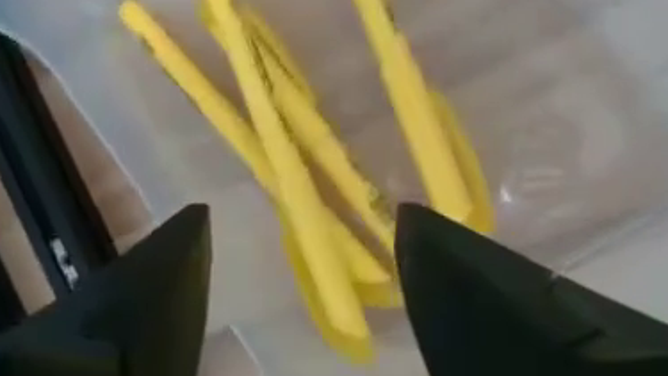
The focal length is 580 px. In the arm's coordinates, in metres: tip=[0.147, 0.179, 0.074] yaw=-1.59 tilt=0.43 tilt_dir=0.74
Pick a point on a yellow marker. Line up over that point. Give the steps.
Yellow marker: at (300, 202)
Going straight down, the gripper lands at: (360, 185)
Offset right in the image ≈ -0.016 m
Offset up in the image ≈ -0.003 m
Image right, in the arm's axes = (cos(yaw), sin(yaw)) = (cos(-1.59), sin(-1.59)) = (-0.019, -1.000)
Image up, in the arm's axes = (-sin(yaw), cos(yaw)) = (1.000, -0.019)
Move = offset right · image right + offset up · image up = -0.016 · (-0.019, -1.000) + (-0.003) · (1.000, -0.019) = (-0.003, 0.016) m
Goal = tip + move = (0.147, 0.179) + (-0.003, 0.016) = (0.144, 0.195) m
Distance to move = √((-0.003)² + 0.016²) = 0.016 m
Lined up before moving (within 0.02 m)? 0.016 < 0.02, so yes
